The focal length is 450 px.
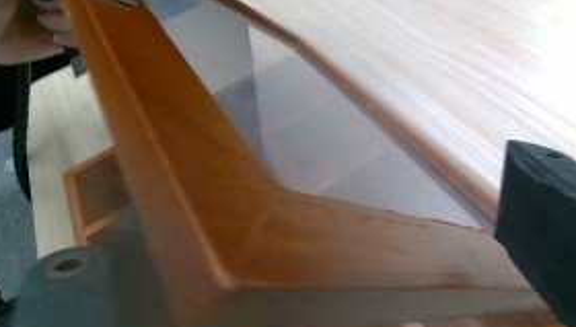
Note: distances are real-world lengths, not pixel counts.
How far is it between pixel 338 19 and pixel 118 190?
0.29 metres

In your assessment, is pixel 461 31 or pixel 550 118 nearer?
pixel 550 118

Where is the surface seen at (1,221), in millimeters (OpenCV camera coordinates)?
(-926, 185, 1525)

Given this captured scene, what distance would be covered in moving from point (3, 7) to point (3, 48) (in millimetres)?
46

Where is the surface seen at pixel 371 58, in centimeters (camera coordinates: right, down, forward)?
(7.9, -10.0, 41.5)

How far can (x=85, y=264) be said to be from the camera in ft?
0.23

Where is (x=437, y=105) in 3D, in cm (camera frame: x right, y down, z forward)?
(12.1, -4.7, 35.1)

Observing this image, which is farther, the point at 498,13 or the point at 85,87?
the point at 85,87

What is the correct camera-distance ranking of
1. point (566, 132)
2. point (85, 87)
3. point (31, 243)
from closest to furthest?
point (566, 132), point (85, 87), point (31, 243)

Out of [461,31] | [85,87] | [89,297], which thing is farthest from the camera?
[85,87]

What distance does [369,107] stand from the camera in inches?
14.34

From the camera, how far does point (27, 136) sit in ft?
1.55

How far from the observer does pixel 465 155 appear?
31.0 cm

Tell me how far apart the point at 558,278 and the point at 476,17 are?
0.40 metres

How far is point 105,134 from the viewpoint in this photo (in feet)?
1.44

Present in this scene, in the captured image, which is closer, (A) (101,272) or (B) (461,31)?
(A) (101,272)

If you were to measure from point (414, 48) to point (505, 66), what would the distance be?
8.4 cm

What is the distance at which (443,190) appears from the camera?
28.6 cm

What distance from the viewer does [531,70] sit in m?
0.35

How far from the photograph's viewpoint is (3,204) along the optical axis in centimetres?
157.4

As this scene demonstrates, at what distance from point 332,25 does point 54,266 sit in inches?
17.39

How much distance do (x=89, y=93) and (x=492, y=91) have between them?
409mm

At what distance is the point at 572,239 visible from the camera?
0.227ft
